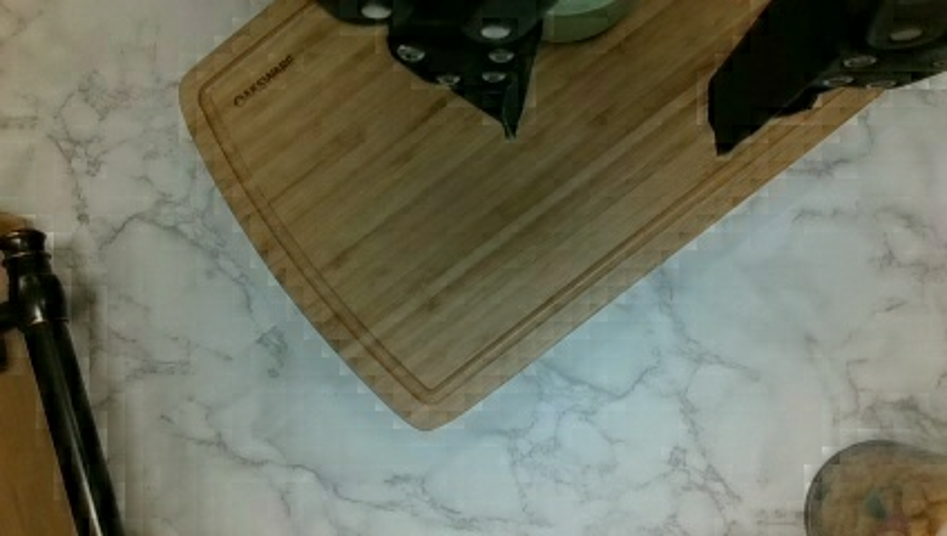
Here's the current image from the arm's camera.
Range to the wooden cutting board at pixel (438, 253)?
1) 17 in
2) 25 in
1)
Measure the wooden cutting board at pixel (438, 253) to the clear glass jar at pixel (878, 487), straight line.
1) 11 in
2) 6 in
1)
